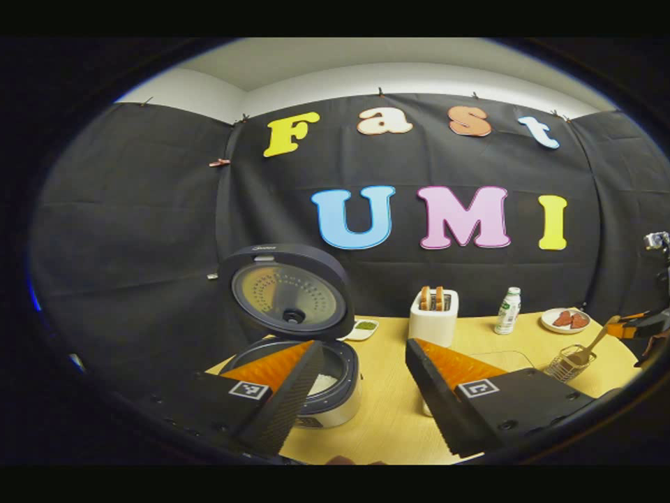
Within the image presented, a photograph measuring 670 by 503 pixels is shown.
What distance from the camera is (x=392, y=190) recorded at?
810 millimetres

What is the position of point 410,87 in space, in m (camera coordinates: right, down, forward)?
(0.327, -0.912, 0.755)

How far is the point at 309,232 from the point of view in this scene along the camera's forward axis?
95.3cm

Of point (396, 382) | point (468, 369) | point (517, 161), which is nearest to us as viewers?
point (468, 369)

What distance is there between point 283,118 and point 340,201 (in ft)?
2.083

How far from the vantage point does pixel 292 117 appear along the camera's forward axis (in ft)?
3.044

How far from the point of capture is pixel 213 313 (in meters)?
1.057

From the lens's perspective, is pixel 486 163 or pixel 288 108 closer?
pixel 486 163

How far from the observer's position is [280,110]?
0.951m

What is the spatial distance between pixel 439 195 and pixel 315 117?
0.709 metres

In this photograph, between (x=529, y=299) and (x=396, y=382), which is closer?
(x=396, y=382)

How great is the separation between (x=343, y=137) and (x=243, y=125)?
2.223 ft

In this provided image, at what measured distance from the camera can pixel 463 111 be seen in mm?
669

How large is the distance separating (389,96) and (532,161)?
2.327 ft

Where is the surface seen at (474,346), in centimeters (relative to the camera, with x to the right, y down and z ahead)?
(38.9, 31.2, 48.6)

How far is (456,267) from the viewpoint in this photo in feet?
2.529

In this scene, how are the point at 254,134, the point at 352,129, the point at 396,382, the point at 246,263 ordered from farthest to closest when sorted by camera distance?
the point at 254,134 > the point at 352,129 > the point at 396,382 > the point at 246,263

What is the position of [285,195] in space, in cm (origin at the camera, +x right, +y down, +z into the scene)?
(-23.0, -29.1, 97.7)

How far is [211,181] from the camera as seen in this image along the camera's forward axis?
1.025 metres

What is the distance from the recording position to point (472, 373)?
0.080 m

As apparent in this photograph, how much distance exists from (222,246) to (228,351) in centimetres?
68.8

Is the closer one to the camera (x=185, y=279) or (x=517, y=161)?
(x=517, y=161)

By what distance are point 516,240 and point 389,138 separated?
0.695 m
